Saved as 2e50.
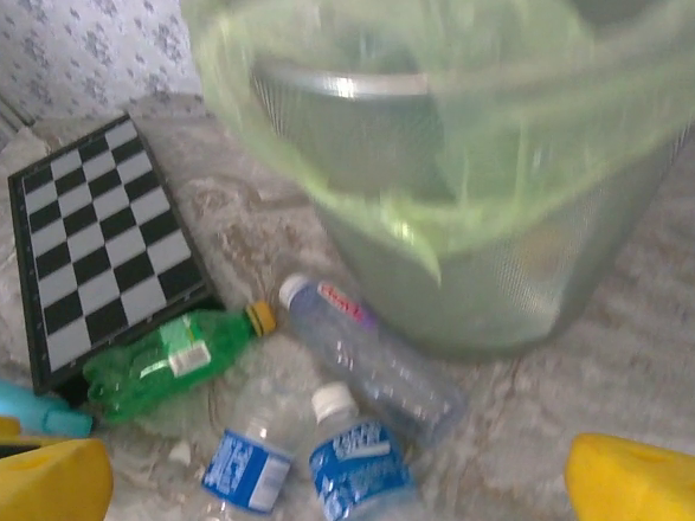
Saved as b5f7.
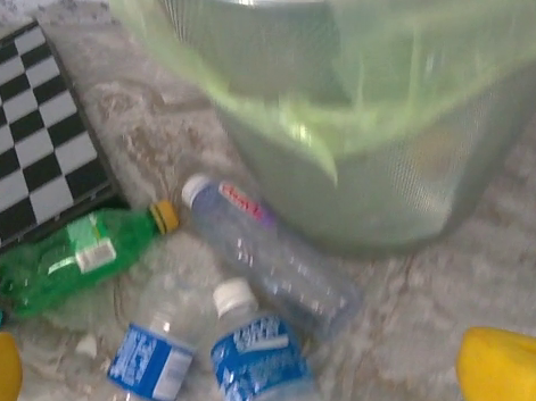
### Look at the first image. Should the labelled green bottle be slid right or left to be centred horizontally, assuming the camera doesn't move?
right

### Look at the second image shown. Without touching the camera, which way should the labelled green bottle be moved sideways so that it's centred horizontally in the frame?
right

